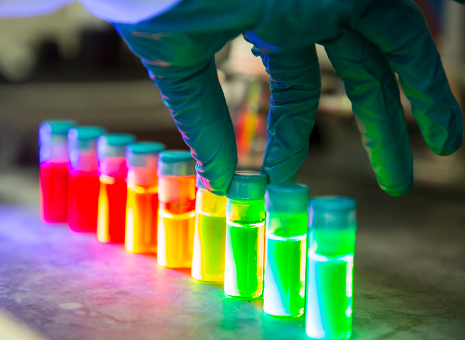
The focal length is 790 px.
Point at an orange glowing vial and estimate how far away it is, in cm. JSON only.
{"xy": [175, 208], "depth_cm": 33.0}
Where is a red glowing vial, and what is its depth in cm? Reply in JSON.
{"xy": [83, 178], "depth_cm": 37.6}
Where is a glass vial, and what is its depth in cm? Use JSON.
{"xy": [285, 249], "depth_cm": 28.4}
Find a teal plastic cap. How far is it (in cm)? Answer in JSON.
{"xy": [333, 213], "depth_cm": 26.5}
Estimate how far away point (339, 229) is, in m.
0.27
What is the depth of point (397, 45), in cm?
28.3
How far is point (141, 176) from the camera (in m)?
0.35
